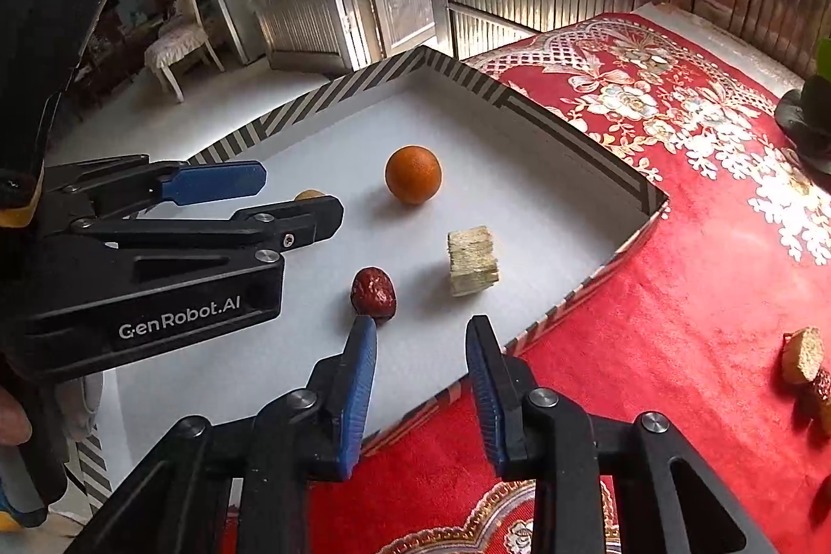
- Tell me how wide the orange @ column 412, row 171 is. No need to be exact. Tell me briefly.
- Best guess: 31 mm.
- I want to know how far the orange @ column 412, row 171 is from the red date @ column 372, row 291. No need to be exact. Tell me briefly.
- roughly 71 mm
- When you look at this picture and think about how far things are from the camera, which would you say is nearer, the orange @ column 412, row 171 or the red date @ column 372, row 291? Answer in a sentence.
- The red date is the nearer one.
